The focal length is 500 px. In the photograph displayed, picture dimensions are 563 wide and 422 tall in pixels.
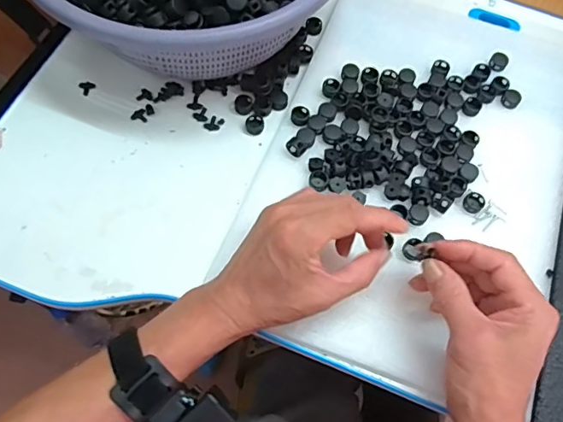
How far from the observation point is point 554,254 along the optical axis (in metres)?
0.41

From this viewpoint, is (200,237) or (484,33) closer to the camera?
(200,237)

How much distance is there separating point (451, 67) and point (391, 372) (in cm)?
29.6

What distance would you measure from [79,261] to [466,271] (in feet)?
0.99

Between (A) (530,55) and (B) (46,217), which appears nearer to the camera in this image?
(B) (46,217)

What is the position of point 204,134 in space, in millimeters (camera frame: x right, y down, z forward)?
(-71, -71, 470)

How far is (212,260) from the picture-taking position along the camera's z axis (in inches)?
16.34

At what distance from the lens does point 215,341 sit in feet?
1.14

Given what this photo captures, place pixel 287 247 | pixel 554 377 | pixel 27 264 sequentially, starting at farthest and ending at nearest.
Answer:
pixel 27 264, pixel 554 377, pixel 287 247

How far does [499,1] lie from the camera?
0.55 m

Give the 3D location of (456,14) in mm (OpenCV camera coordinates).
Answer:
(189, -211, 535)

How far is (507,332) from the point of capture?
1.037 ft

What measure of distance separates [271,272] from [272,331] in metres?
0.07

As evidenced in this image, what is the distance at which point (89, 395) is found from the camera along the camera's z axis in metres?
0.32

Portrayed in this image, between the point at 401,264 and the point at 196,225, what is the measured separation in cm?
17.4

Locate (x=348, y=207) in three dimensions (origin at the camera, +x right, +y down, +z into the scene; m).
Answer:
(0.045, -0.003, 0.331)

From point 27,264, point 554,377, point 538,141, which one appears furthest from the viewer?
point 538,141

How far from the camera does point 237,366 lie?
0.97 m

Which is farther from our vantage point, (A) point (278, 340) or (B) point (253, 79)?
(B) point (253, 79)

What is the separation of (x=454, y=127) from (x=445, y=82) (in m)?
0.05

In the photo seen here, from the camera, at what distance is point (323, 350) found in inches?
15.07

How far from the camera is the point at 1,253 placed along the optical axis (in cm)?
41.1

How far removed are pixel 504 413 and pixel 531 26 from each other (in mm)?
422
